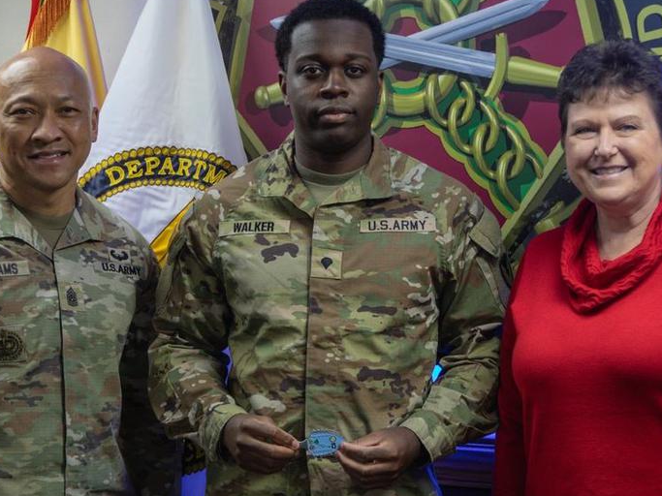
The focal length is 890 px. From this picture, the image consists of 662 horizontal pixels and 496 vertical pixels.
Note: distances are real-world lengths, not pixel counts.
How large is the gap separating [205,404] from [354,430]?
0.30m

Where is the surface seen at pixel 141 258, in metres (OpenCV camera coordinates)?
(-0.43, 0.02, 2.01)

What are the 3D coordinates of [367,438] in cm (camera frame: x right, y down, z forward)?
(7, 35, 162)

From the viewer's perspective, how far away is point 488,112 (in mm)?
2334

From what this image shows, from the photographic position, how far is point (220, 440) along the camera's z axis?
1.71 metres

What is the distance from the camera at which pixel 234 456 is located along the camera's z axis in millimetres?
1692

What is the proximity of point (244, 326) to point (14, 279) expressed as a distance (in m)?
0.47

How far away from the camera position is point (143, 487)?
80.0 inches

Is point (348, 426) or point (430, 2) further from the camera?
point (430, 2)

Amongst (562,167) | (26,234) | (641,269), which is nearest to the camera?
(641,269)

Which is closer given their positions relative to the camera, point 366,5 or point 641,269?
point 641,269

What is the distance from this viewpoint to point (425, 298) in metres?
1.77

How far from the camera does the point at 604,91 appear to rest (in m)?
1.56

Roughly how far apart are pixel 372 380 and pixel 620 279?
499mm

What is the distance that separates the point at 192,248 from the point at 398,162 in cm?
47

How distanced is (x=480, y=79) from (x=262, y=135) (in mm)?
624

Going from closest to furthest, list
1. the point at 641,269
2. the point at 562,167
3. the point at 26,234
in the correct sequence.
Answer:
the point at 641,269, the point at 26,234, the point at 562,167

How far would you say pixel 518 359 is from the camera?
164cm

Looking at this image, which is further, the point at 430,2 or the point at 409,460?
the point at 430,2

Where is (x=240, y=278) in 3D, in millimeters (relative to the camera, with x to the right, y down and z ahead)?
(-181, 61, 1795)

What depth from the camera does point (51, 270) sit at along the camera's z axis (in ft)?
6.00

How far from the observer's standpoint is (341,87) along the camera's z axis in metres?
1.76

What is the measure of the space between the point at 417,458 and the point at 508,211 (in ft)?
2.89
